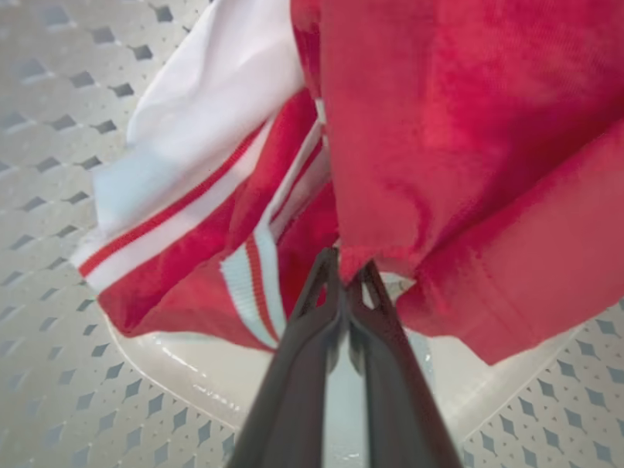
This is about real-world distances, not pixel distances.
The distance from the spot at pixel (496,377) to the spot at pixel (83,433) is 7.2 in.
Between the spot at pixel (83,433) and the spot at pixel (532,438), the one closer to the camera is the spot at pixel (83,433).
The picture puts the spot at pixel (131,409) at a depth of 5.9 in.
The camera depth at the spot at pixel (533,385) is 7.1 in.
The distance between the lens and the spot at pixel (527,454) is 6.6 in.
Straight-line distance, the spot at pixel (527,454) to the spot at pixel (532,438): 0.3 in.
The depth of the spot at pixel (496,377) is 7.3 in.
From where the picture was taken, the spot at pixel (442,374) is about 7.5 in away.
